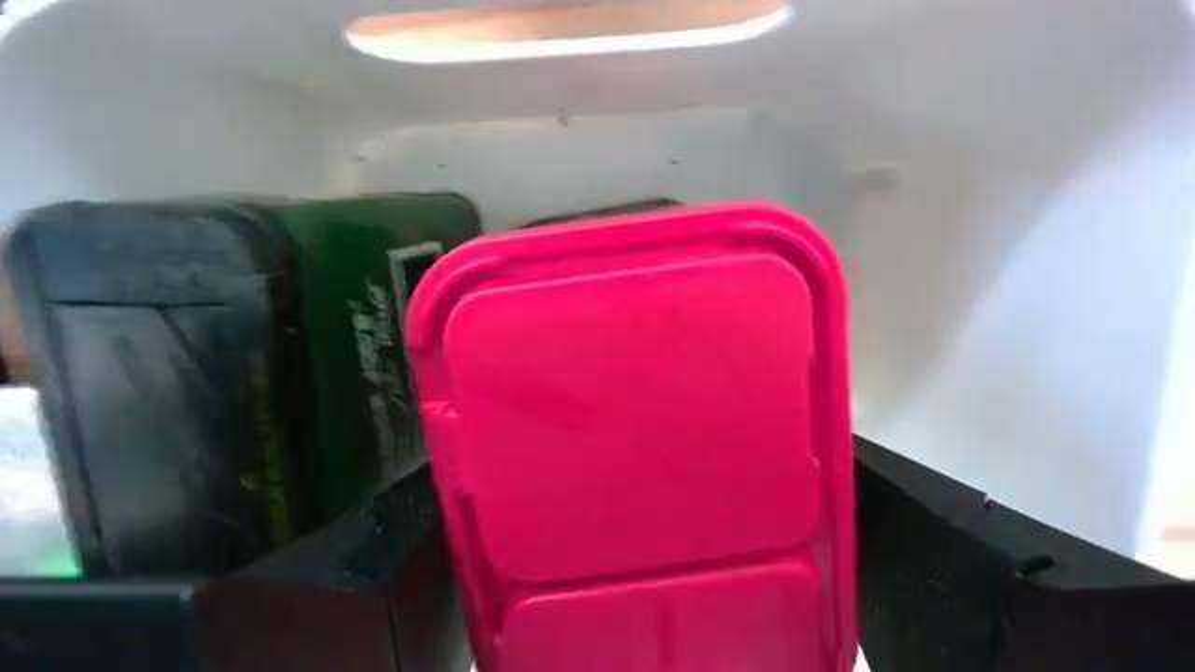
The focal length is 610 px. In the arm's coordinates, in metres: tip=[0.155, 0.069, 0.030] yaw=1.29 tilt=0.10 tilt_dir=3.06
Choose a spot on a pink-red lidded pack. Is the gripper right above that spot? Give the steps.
Pink-red lidded pack: at (635, 409)
Going straight down, the gripper lands at: (658, 447)
Error right in the picture ~ -0.005 m
Error up in the picture ~ 0.021 m
Picture right, in the arm's axes = (cos(yaw), sin(yaw)) = (cos(1.29), sin(1.29)) = (0.277, 0.961)
Picture up, in the arm's axes = (-sin(yaw), cos(yaw)) = (-0.961, 0.277)
Move = error right * picture right + error up * picture up = -0.005 * (0.277, 0.961) + 0.021 * (-0.961, 0.277) = (-0.022, 0.001) m
Goal = tip + move = (0.155, 0.069) + (-0.022, 0.001) = (0.133, 0.070) m
Distance to move = sqrt((-0.022)**2 + 0.001**2) = 0.022 m
Lined up (within 0.02 m)? 0.022 >= 0.02, so no
